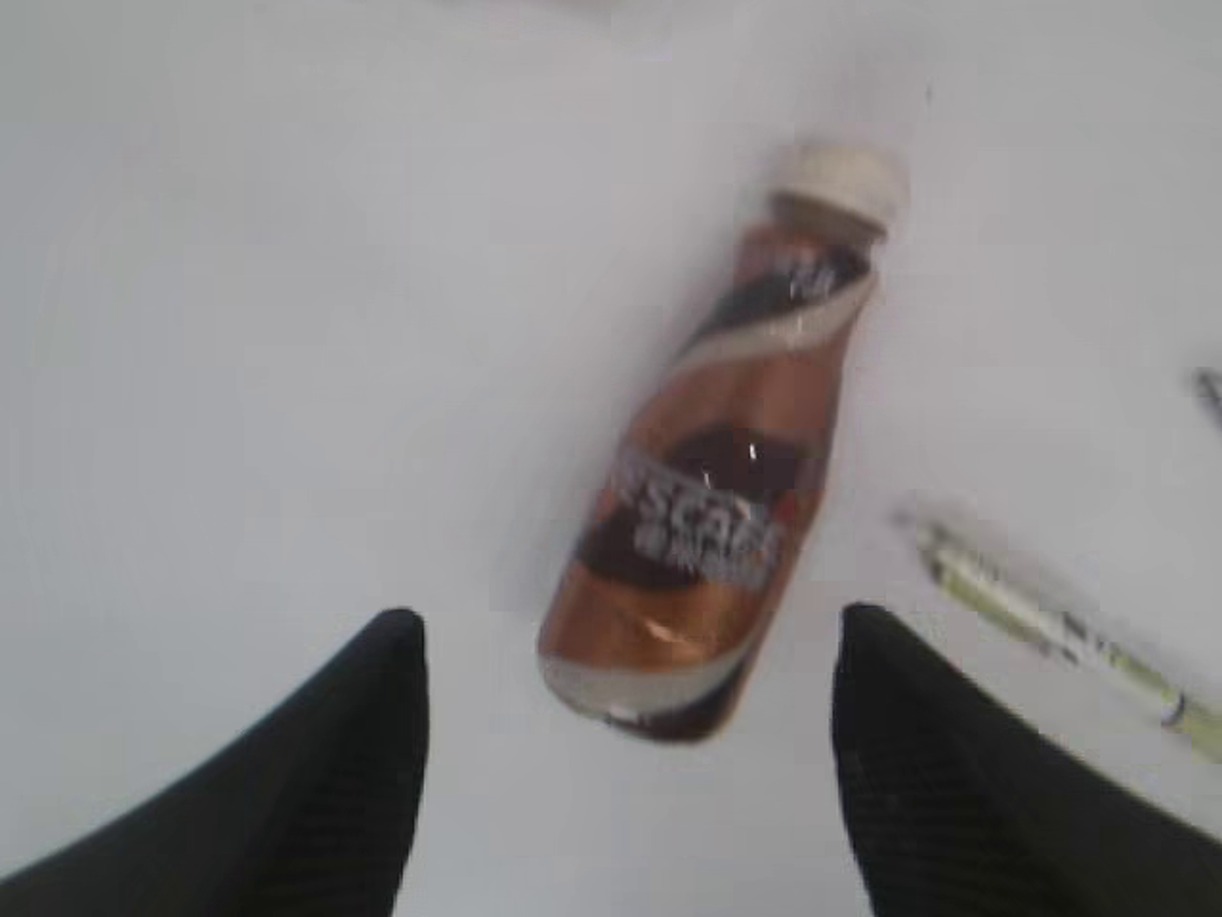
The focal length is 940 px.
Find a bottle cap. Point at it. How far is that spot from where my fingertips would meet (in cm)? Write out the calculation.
Where the fingertips would meet: pixel (630, 673), depth ≈ 12.0 cm
Bottle cap: pixel (860, 180), depth ≈ 23.6 cm
Ahead = object depth - fingertip depth = 23.6 - 12.0 = 11.6 cm
Right of the fingertips ≈ 6.0 cm
Down from the fingertips ≈ -9.3 cm
Distance = √(ahead² + right² + down²) = √(11.6² + 6.0² + (-9.3)²) = 16.0 cm
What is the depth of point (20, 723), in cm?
31.9
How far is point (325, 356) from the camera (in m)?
0.296
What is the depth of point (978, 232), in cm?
27.4
